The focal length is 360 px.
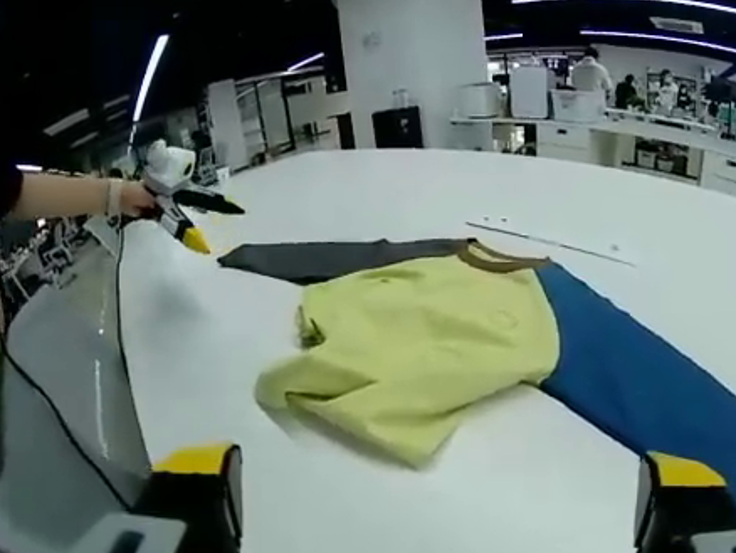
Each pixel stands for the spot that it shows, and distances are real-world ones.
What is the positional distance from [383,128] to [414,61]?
641 millimetres

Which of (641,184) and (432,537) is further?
(641,184)

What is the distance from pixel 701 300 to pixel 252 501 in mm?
512

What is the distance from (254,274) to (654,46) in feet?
22.213

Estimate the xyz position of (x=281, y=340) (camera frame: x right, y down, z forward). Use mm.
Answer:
(-101, 72, 394)

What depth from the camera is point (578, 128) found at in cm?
185.2

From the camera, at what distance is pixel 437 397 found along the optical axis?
0.260 m

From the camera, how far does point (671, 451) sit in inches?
6.30

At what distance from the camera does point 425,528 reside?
179 mm

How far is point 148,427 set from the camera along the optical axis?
11.74 inches

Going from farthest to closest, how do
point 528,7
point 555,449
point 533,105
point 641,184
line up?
1. point 528,7
2. point 533,105
3. point 641,184
4. point 555,449

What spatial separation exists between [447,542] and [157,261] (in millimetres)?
871

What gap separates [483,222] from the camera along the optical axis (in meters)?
0.586

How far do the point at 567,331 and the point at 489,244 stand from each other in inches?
9.16

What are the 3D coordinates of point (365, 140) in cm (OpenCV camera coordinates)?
(-5.9, -129.2, 320.9)

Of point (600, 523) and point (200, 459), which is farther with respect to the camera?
point (600, 523)

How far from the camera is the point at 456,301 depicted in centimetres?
38.3

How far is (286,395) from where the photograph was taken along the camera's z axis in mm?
291

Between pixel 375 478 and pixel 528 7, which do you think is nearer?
pixel 375 478

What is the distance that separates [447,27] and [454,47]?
0.685ft

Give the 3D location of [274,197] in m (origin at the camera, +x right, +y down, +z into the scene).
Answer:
(-0.294, -0.241, 1.054)

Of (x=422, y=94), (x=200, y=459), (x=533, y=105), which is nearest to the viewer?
(x=200, y=459)

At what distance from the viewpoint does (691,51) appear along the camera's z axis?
3004 millimetres
